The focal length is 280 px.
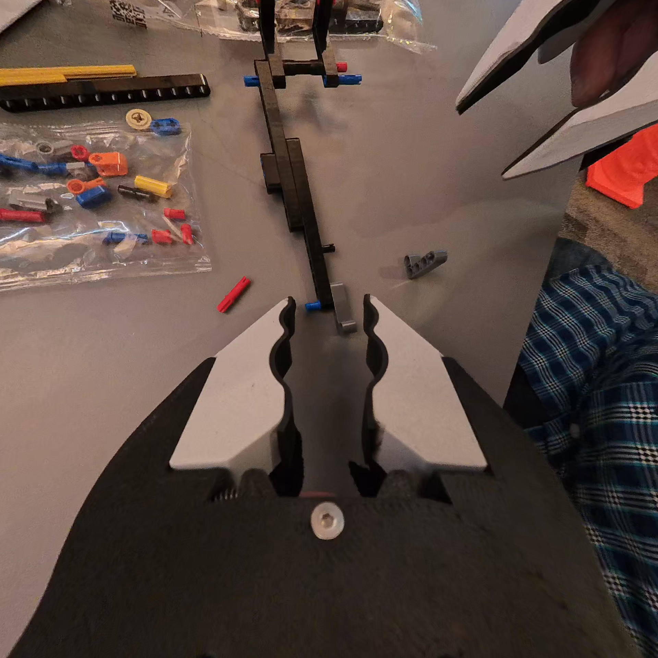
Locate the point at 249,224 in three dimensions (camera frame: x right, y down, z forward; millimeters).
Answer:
(-47, -62, 164)

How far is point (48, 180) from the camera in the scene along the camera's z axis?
0.464ft

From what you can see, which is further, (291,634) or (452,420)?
(452,420)

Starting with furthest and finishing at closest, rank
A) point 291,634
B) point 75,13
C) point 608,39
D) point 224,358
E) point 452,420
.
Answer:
point 75,13, point 608,39, point 224,358, point 452,420, point 291,634

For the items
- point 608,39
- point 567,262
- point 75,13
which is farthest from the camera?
point 567,262

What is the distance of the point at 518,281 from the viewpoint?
0.200 metres

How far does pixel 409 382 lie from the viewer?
0.273 ft

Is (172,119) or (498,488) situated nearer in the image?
(498,488)

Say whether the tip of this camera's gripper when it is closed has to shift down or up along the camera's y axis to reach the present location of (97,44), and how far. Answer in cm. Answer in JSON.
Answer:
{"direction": "up", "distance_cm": 15.0}

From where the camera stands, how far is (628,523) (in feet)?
0.490

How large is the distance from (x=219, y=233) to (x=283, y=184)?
0.046 metres

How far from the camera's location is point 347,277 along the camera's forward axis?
172 millimetres

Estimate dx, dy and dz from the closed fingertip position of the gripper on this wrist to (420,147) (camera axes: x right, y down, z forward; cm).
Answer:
(6.6, -11.5, 4.8)

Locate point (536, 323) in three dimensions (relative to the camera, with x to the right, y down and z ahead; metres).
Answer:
(0.182, -0.005, 0.243)

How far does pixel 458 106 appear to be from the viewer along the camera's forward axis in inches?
4.98

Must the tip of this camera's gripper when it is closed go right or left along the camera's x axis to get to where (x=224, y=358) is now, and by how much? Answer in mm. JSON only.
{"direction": "left", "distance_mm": 35}

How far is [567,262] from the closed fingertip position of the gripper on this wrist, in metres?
0.268

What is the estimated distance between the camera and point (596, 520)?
16.3cm

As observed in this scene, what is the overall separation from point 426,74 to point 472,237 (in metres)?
0.133

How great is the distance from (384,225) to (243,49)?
0.481 ft

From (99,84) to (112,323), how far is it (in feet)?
0.433

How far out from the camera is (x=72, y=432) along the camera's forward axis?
12.9cm

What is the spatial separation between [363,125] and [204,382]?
20.1 cm

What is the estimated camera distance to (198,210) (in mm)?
158

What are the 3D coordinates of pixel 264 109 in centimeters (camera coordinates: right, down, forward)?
(-3.7, -12.8, 16.1)

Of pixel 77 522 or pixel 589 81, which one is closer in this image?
pixel 77 522

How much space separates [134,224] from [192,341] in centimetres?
7.0
